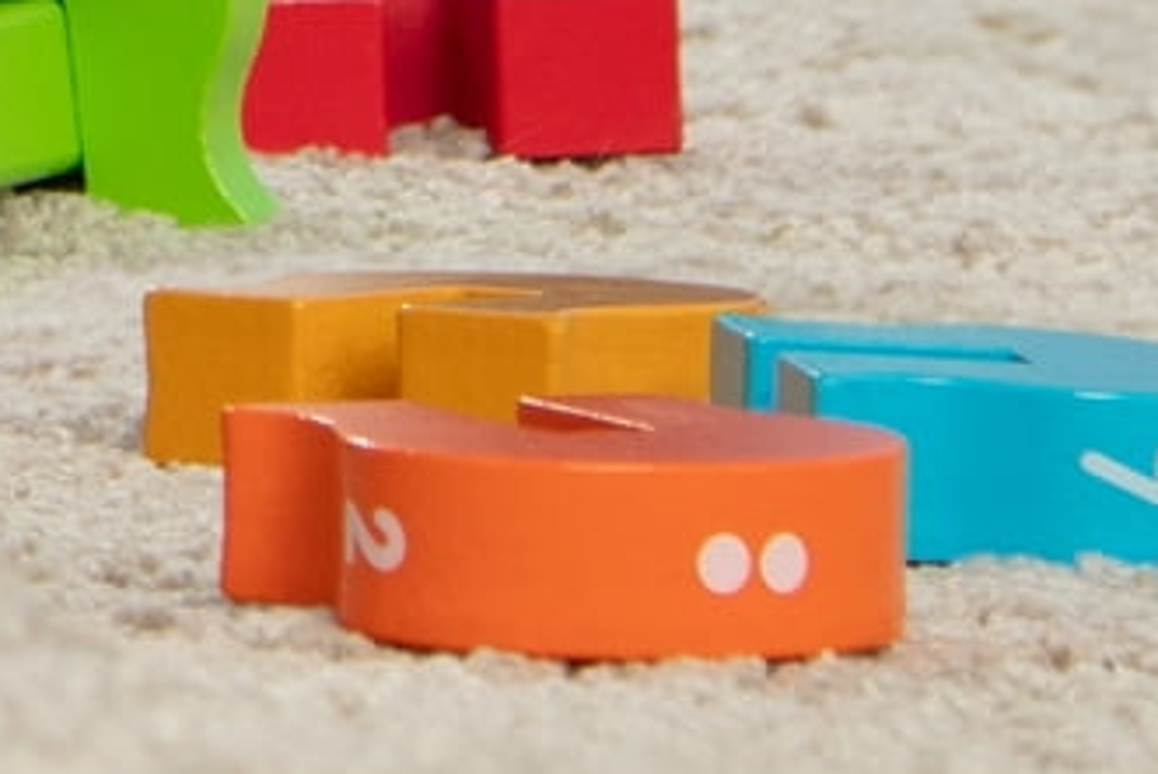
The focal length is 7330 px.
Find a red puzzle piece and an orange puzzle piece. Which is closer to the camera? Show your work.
Red puzzle piece: pixel (470, 61), depth ≈ 102.3 cm
Orange puzzle piece: pixel (575, 523), depth ≈ 75.3 cm
Comparison: 75.3 < 102.3
Answer: orange puzzle piece
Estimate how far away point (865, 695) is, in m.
0.750
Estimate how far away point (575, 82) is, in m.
1.012
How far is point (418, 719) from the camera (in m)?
0.734
